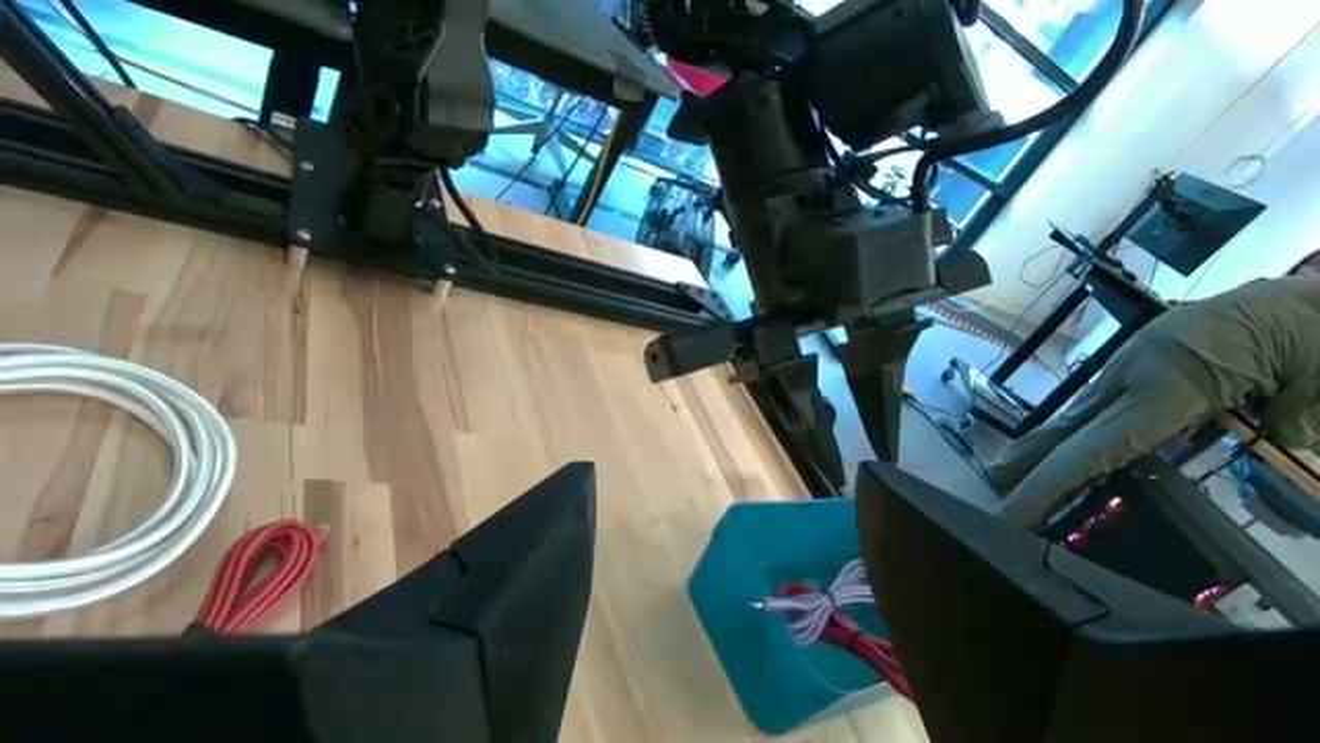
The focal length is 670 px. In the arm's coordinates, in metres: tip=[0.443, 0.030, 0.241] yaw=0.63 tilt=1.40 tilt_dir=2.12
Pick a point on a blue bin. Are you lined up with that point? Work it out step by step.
Blue bin: at (780, 543)
Spot straight below the gripper: below the image
Offset right in the image ≈ 0.179 m
Offset up in the image ≈ 0.259 m
Image right, in the arm's axes = (cos(yaw), sin(yaw)) = (cos(0.63), sin(0.63)) = (0.808, 0.589)
Image up, in the arm's axes = (-sin(yaw), cos(yaw)) = (-0.589, 0.808)
Move = offset right * image right + offset up * image up = 0.179 * (0.808, 0.589) + 0.259 * (-0.589, 0.808) = (-0.008, 0.315) m
Target = tip + move = (0.443, 0.030) + (-0.008, 0.315) = (0.435, 0.345) m
Length of the move = sqrt((-0.008)^2 + 0.315^2) = 0.315 m
Lined up (within 0.02 m)? 0.315 >= 0.02, so no
